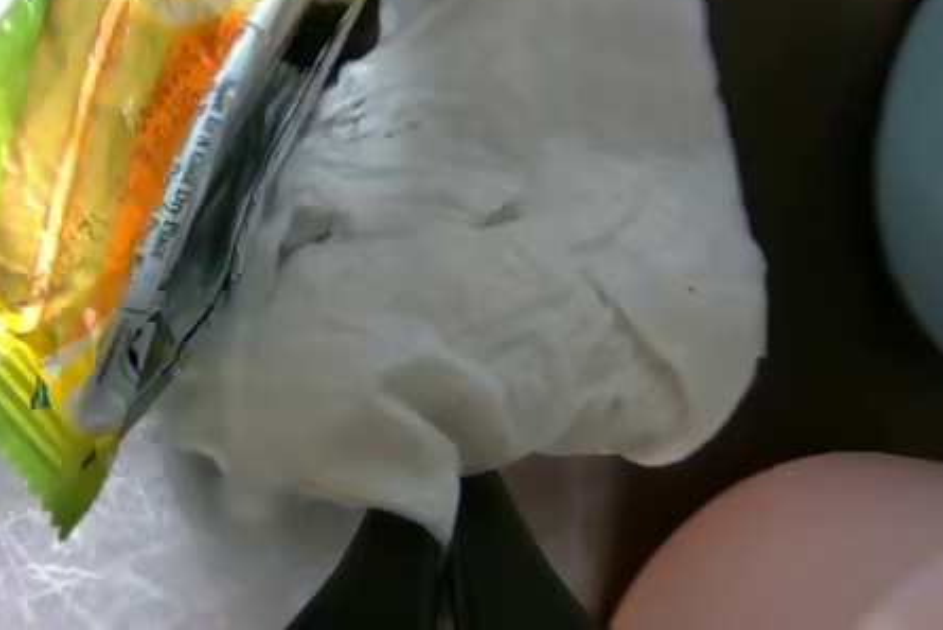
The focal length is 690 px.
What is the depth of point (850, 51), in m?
0.133
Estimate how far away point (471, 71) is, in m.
0.105
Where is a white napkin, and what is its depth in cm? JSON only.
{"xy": [499, 308], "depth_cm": 9.6}
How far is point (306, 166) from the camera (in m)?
0.101
